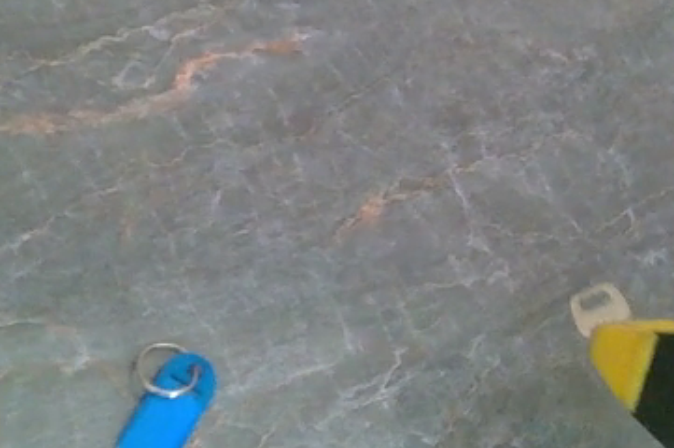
sideways and up-down TCP shift to the blue tag at (165, 413):
6.6cm to the left; 14.6cm down
the blue tag at (165, 413) forward offset from the fingertips along the gripper's pointing direction:
12.7cm
